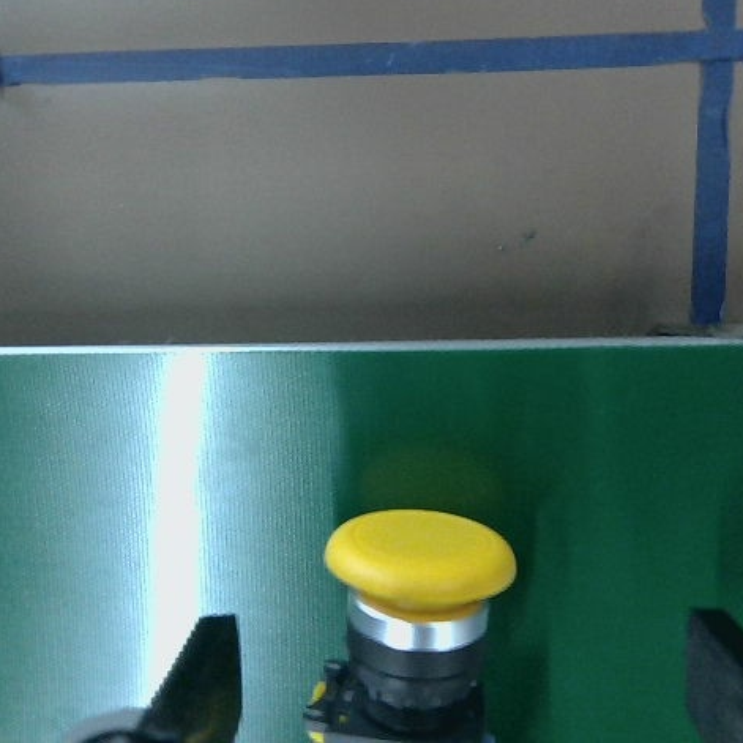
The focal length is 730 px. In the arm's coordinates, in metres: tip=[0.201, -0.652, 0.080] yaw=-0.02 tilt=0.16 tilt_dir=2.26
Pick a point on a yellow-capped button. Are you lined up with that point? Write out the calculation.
Yellow-capped button: pixel (423, 565)
Where the gripper would land: (457, 628)
Gap right in the image ~ -0.006 m
Gap up in the image ~ 0.016 m
Image right, in the arm's axes = (cos(yaw), sin(yaw)) = (cos(-0.02), sin(-0.02)) = (1.000, -0.020)
Image up, in the arm's axes = (-sin(yaw), cos(yaw)) = (0.020, 1.000)
Move = gap right * image right + gap up * image up = -0.006 * (1.000, -0.020) + 0.016 * (0.020, 1.000) = (-0.006, 0.016) m
Goal = tip + move = (0.201, -0.652) + (-0.006, 0.016) = (0.195, -0.636) m
Length of the move = sqrt((-0.006)**2 + 0.016**2) = 0.017 m
Lined up (within 0.02 m)? 0.017 < 0.02, so yes
